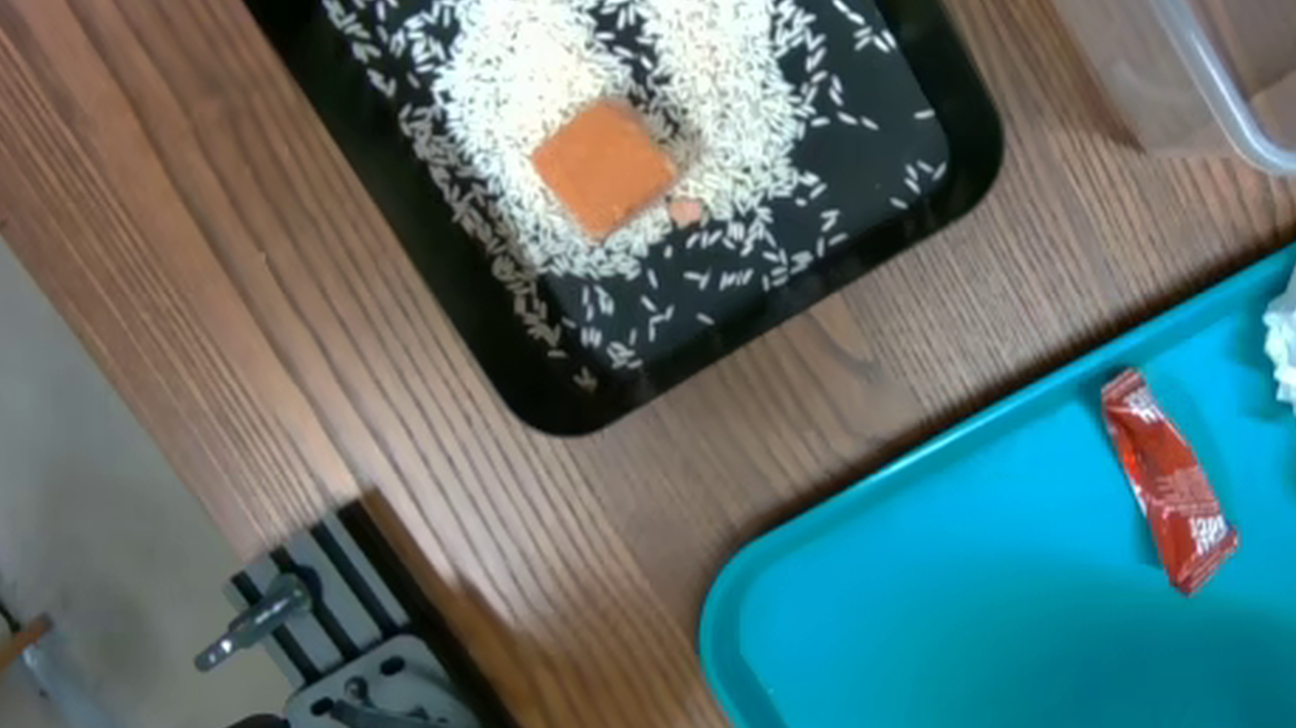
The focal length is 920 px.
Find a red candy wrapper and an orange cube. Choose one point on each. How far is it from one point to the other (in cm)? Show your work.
Red candy wrapper: at (1195, 537), depth ≈ 33.2 cm
Orange cube: at (605, 167), depth ≈ 30.6 cm
Gap across the image ≈ 24.5 cm
Depth gap = 33.2 - 30.6 = 2.6 cm
Distance = √(gap across the image² + depth gap²) = √(24.5² + 2.6²) = 24.6 cm
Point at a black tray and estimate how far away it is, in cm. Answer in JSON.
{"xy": [566, 387], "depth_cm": 35.0}
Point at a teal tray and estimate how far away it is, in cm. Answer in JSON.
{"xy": [969, 670], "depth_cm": 36.6}
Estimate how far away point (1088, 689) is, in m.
0.365
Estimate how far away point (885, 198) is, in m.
0.328
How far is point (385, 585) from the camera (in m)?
0.359
